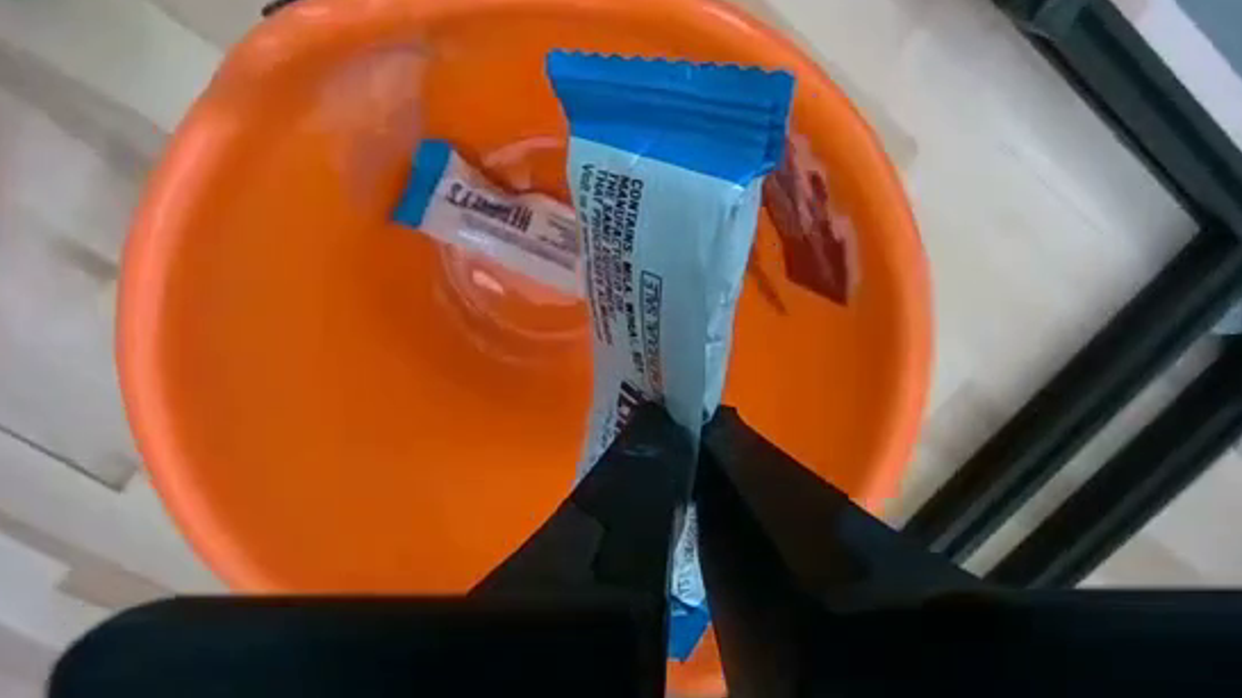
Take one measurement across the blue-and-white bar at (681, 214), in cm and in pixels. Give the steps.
True span ≈ 4.7 cm
Edge pixels: (669, 62), (700, 427)
Apparent span = √((700 − 669)² + (427 − 62)²) = 366 px
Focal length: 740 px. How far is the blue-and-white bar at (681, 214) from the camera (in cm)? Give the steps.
Depth = focal length × true span ÷ apparent span = 740 × 4.7 ÷ 366 = 9.5 cm
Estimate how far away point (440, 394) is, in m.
0.25
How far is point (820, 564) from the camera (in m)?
0.06
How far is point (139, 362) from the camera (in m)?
0.14
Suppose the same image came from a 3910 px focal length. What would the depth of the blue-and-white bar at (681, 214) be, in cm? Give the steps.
Depth = focal length × true span ÷ apparent span = 3910 × 4.7 ÷ 366 = 50.2 cm
